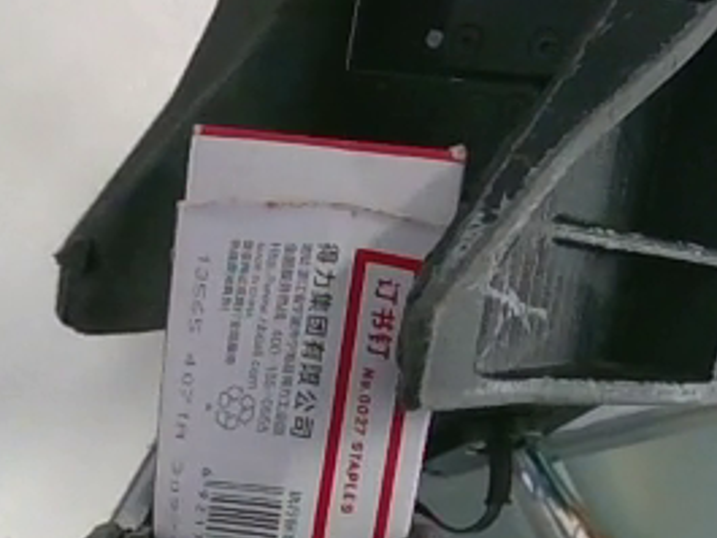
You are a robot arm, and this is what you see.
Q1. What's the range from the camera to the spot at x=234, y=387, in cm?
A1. 14 cm

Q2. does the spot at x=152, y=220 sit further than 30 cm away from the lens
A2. no

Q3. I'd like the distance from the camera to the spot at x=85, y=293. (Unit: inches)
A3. 6 in

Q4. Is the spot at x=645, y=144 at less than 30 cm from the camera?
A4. yes

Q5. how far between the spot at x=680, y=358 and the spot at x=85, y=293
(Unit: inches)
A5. 4 in

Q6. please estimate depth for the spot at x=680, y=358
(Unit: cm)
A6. 18 cm

